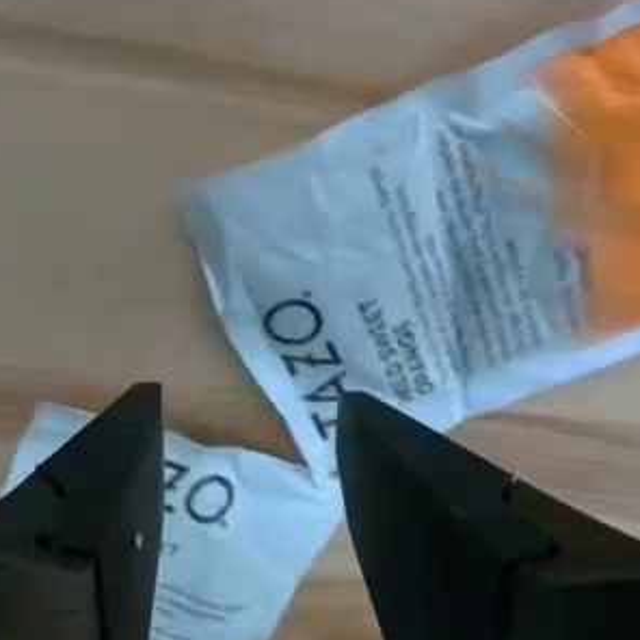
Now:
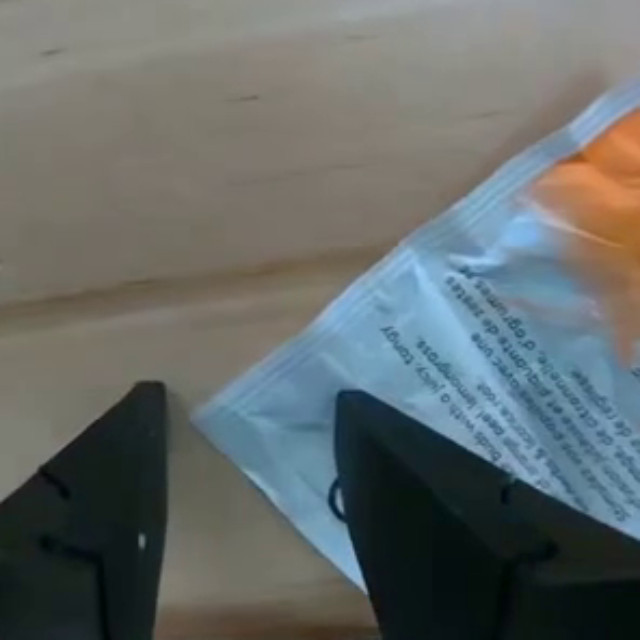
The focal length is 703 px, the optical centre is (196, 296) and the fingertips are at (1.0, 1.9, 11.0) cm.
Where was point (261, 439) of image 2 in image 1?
[225, 240]
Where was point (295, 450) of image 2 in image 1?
[251, 264]
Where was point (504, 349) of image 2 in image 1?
[459, 208]
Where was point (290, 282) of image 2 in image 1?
[288, 96]
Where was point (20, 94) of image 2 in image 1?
out of view
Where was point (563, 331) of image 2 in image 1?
[513, 204]
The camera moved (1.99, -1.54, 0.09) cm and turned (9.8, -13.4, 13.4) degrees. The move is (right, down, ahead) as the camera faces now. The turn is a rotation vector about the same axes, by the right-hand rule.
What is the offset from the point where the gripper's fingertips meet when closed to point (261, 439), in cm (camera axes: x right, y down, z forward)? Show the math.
In image 1: (225, 240)
Lens distortion: small
Corrected for the turn = (225, 240) rotated by (-9.8, 13.4, -13.4) degrees = (393, 335)
Disparity in x = 393 - 261 = 132 px
Pixels from centre = 393 - 196 = 197 px
Depth = (focal length * move right - pixels from centre * move ahead) / disparity = (703 * 1.99 - 197 * 0.09) / 132 = (1398.97 - 17.73) / 132 = 1381.24 / 132 = 10.5 cm
Right of the camera = (x - centre x) * depth / focal length = (261 - 196) * 10.5 / 703 = 1.0 cm
Down from the camera = (y - centre y) * depth / focal length = (439 - 296) * 10.5 / 703 = 2.1 cm
Offset = (right, down, depth) - fingertips = (1.0, 2.1, 10.5) - (1.0, 1.9, 11.0) = (0.0, 0.2, -0.5) cm
Would the fingertips close on that exact spot? yes
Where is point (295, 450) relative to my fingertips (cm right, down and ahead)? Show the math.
In image 1: (251, 264)
Lens distortion: small
Corrected for the turn = (251, 264) rotated by (-9.8, 13.4, -13.4) degrees = (427, 353)
Disparity in x = 427 - 295 = 132 px
Pixels from centre = 427 - 196 = 231 px
Depth = (focal length * move right - pixels from centre * move ahead) / disparity = (703 * 1.99 - 231 * 0.09) / 132 = (1398.97 - 20.79) / 132 = 1378.18 / 132 = 10.4 cm
Right of the camera = (x - centre x) * depth / focal length = (295 - 196) * 10.4 / 703 = 1.5 cm
Down from the camera = (y - centre y) * depth / focal length = (450 - 296) * 10.4 / 703 = 2.3 cm
Offset = (right, down, depth) - fingertips = (1.5, 2.3, 10.4) - (1.0, 1.9, 11.0) = (0.5, 0.4, -0.6) cm
Would the fingertips close on that exact spot? yes
